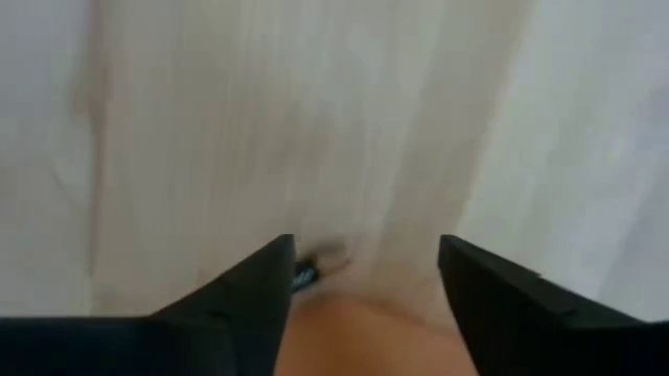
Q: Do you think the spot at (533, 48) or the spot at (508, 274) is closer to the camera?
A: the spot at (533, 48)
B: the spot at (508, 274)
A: B
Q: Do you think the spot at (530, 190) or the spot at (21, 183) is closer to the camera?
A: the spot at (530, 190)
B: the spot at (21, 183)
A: B
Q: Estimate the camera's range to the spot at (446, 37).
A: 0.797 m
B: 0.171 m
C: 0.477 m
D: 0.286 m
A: B
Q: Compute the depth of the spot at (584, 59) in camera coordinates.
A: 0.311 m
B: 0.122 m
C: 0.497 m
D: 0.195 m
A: D
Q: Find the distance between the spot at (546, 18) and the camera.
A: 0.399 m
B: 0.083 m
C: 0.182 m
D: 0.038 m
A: C
